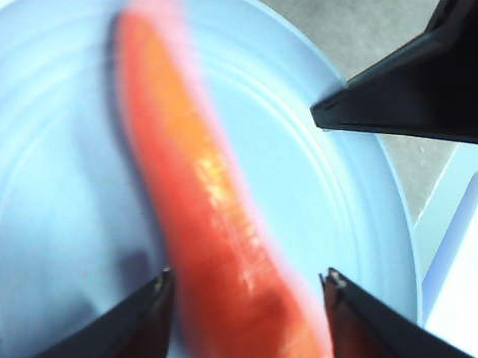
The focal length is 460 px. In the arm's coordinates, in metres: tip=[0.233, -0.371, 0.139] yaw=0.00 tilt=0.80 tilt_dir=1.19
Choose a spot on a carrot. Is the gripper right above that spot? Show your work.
Carrot: pixel (213, 222)
Where the gripper would land: (206, 319)
Error right in the image: about -0.001 m
Error up in the image: about 0.032 m
Image right, in the arm's axes = (cos(yaw), sin(yaw)) = (cos(0.00), sin(0.00)) = (1.000, 0.000)
Image up, in the arm's axes = (-sin(yaw), cos(yaw)) = (0.000, 1.000)
Move = error right * image right + error up * image up = -0.001 * (1.000, 0.000) + 0.032 * (0.000, 1.000) = (-0.001, 0.032) m
Target = tip + move = (0.233, -0.371) + (-0.001, 0.032) = (0.232, -0.339) m
Length of the move = sqrt((-0.001)^2 + 0.032^2) = 0.032 m
Lined up (within 0.02 m)? 0.032 >= 0.02, so no
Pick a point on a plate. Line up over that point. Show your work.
Plate: pixel (18, 202)
Where the gripper would land: (206, 319)
Error right in the image: about -0.065 m
Error up in the image: about 0.036 m
Image right, in the arm's axes = (cos(yaw), sin(yaw)) = (cos(0.00), sin(0.00)) = (1.000, 0.000)
Image up, in the arm's axes = (-sin(yaw), cos(yaw)) = (0.000, 1.000)
Move = error right * image right + error up * image up = -0.065 * (1.000, 0.000) + 0.036 * (0.000, 1.000) = (-0.065, 0.036) m
Target = tip + move = (0.233, -0.371) + (-0.065, 0.036) = (0.168, -0.335) m
Length of the move = sqrt((-0.065)^2 + 0.036^2) = 0.074 m
Lined up to begin with (within 0.02 m)? 0.074 >= 0.02, so no
